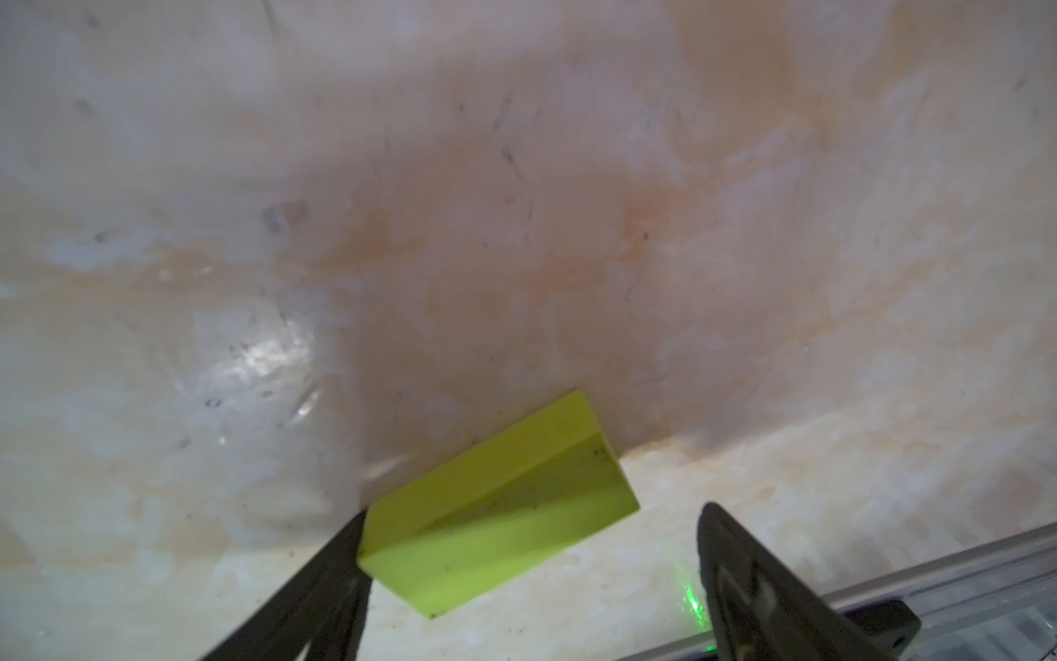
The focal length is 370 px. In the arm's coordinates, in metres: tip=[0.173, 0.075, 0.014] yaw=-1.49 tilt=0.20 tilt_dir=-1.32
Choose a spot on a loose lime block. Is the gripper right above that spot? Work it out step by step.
Loose lime block: pixel (485, 514)
Going straight down, the gripper lands at: (532, 537)
Gap right in the picture ≈ -0.012 m
Gap up in the picture ≈ 0.014 m
Picture right, in the arm's axes = (cos(yaw), sin(yaw)) = (cos(-1.49), sin(-1.49)) = (0.081, -0.997)
Picture up, in the arm's axes = (-sin(yaw), cos(yaw)) = (0.997, 0.081)
Move = gap right × picture right + gap up × picture up = -0.012 × (0.081, -0.997) + 0.014 × (0.997, 0.081) = (0.013, 0.013) m
Goal = tip + move = (0.173, 0.075) + (0.013, 0.013) = (0.186, 0.088) m
Distance to move = √(0.013² + 0.013²) = 0.018 m
Lined up (within 0.02 m)? 0.018 < 0.02, so yes
